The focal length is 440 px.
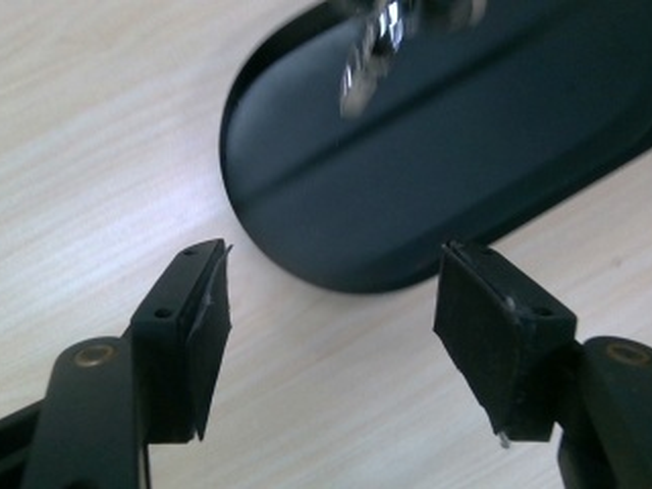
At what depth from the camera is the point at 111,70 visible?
0.238 meters

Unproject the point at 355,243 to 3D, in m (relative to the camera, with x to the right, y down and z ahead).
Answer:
(0.016, -0.001, 0.257)

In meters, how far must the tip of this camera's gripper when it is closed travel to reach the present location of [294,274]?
0.135

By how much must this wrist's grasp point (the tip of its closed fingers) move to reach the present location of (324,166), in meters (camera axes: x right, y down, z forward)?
(-0.002, -0.051, 0.141)

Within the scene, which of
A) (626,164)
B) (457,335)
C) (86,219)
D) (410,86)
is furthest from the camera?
(626,164)

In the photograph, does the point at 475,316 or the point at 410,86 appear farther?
the point at 410,86

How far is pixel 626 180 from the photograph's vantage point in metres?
0.281

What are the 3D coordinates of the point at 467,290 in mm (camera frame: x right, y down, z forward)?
(28, 9, 92)

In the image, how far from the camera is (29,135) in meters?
0.232

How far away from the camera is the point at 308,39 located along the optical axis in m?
0.251

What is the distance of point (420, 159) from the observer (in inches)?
10.30

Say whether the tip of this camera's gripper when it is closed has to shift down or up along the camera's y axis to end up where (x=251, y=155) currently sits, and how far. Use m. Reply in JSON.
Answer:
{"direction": "up", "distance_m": 0.057}

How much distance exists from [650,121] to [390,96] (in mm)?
161

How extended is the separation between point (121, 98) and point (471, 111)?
20.2 cm

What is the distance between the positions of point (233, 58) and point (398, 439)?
24.0 cm

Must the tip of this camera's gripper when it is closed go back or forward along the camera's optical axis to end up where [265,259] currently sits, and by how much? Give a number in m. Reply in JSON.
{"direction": "forward", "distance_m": 0.136}

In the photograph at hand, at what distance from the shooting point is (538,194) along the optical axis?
27.2 centimetres

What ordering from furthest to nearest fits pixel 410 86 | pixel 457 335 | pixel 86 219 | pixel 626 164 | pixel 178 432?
pixel 626 164, pixel 410 86, pixel 86 219, pixel 457 335, pixel 178 432

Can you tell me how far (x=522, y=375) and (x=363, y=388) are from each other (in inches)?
7.57

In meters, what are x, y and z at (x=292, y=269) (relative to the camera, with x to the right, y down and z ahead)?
(-0.019, 0.014, 0.248)

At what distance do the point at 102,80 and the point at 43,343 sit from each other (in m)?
0.151

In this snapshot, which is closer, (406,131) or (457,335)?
(457,335)

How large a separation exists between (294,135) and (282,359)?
128mm

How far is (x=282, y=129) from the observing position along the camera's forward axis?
25.0 centimetres

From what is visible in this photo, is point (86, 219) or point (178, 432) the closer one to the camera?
point (178, 432)

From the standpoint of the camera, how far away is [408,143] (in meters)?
0.261

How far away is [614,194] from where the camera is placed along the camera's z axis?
0.280 meters
